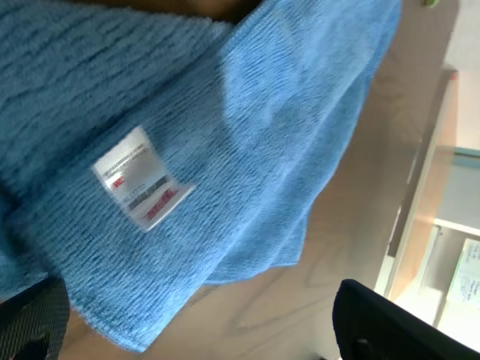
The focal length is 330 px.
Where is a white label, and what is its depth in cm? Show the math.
Pixel: (148, 193)
Endpoints: (117, 201), (161, 161)
Apparent span = √((161 - 117)² + (201 - 161)²) = 59 px
True span ≈ 2.1 cm
Distance from the camera = focal length × true span / apparent span = 330 × 2.1 / 59 = 11.7 cm
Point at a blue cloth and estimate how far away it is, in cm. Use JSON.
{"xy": [21, 81], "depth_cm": 8.0}
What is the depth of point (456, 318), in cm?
258.2
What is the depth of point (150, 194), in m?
0.112
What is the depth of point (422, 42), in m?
0.509
